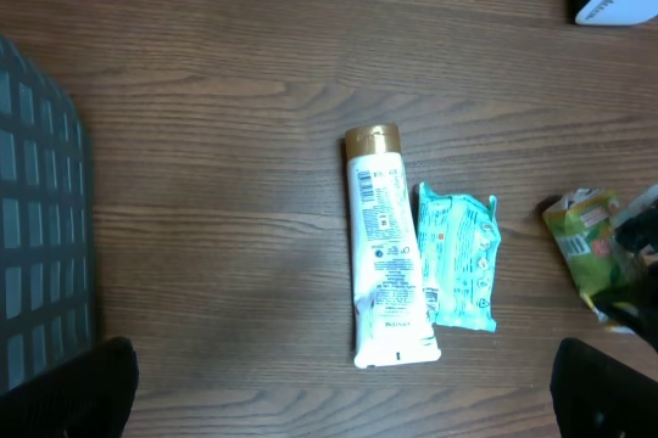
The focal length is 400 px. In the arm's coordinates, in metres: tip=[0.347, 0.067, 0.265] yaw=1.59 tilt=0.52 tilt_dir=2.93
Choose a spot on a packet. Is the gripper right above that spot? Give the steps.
Packet: at (459, 237)
Where the gripper would land: (297, 270)
Gap right in the image ~ 0.144 m
Gap up in the image ~ 0.032 m
Image right, in the arm's axes = (cos(yaw), sin(yaw)) = (cos(1.59), sin(1.59)) = (-0.019, 1.000)
Image up, in the arm's axes = (-sin(yaw), cos(yaw)) = (-1.000, -0.019)
Move = gap right * image right + gap up * image up = 0.144 * (-0.019, 1.000) + 0.032 * (-1.000, -0.019) = (-0.035, 0.143) m
Target = tip + move = (0.347, 0.067) + (-0.035, 0.143) = (0.312, 0.210) m
Length of the move = sqrt((-0.035)**2 + 0.143**2) = 0.147 m
Lined up (within 0.02 m)? 0.147 >= 0.02, so no
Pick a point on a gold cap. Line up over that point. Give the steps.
Gold cap: at (375, 139)
Where the gripper would land: (297, 270)
Gap right in the image ~ 0.061 m
Gap up in the image ~ 0.113 m
Image right, in the arm's axes = (cos(yaw), sin(yaw)) = (cos(1.59), sin(1.59)) = (-0.019, 1.000)
Image up, in the arm's axes = (-sin(yaw), cos(yaw)) = (-1.000, -0.019)
Move = gap right * image right + gap up * image up = 0.061 * (-0.019, 1.000) + 0.113 * (-1.000, -0.019) = (-0.114, 0.059) m
Target = tip + move = (0.347, 0.067) + (-0.114, 0.059) = (0.233, 0.126) m
Length of the move = sqrt((-0.114)**2 + 0.059**2) = 0.128 m
Lined up before the move (within 0.02 m)? 0.128 >= 0.02, so no
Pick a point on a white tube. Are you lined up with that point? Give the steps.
White tube: at (394, 332)
Where the gripper would land: (297, 270)
Gap right in the image ~ 0.082 m
Gap up in the image ~ -0.051 m
Image right, in the arm's axes = (cos(yaw), sin(yaw)) = (cos(1.59), sin(1.59)) = (-0.019, 1.000)
Image up, in the arm's axes = (-sin(yaw), cos(yaw)) = (-1.000, -0.019)
Move = gap right * image right + gap up * image up = 0.082 * (-0.019, 1.000) + (-0.051) * (-1.000, -0.019) = (0.049, 0.083) m
Target = tip + move = (0.347, 0.067) + (0.049, 0.083) = (0.396, 0.150) m
Length of the move = sqrt(0.049**2 + 0.083**2) = 0.096 m
Lined up (within 0.02 m)? 0.096 >= 0.02, so no
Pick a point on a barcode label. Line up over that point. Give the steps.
Barcode label: at (364, 177)
Where the gripper would land: (297, 270)
Gap right in the image ~ 0.053 m
Gap up in the image ~ 0.081 m
Image right, in the arm's axes = (cos(yaw), sin(yaw)) = (cos(1.59), sin(1.59)) = (-0.019, 1.000)
Image up, in the arm's axes = (-sin(yaw), cos(yaw)) = (-1.000, -0.019)
Move = gap right * image right + gap up * image up = 0.053 * (-0.019, 1.000) + 0.081 * (-1.000, -0.019) = (-0.082, 0.051) m
Target = tip + move = (0.347, 0.067) + (-0.082, 0.051) = (0.265, 0.118) m
Length of the move = sqrt((-0.082)**2 + 0.051**2) = 0.097 m
Lined up before the move (within 0.02 m)? 0.097 >= 0.02, so no
